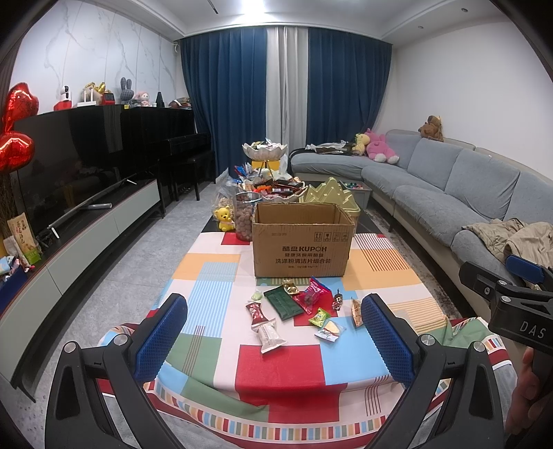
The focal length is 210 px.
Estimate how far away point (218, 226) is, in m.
0.771
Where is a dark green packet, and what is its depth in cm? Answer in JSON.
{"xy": [287, 307], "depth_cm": 43.7}
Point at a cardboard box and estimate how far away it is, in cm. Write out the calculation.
Pixel: (298, 239)
Endpoints: (252, 239), (351, 239)
Size in pixels = 351 − 252 = 99 px
Actual size ≈ 22.8 cm
Depth = focal length × actual size / size in pixels = 210 × 22.8 / 99 = 48.4 cm
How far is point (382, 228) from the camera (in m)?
1.642
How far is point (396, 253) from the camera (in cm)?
62.5
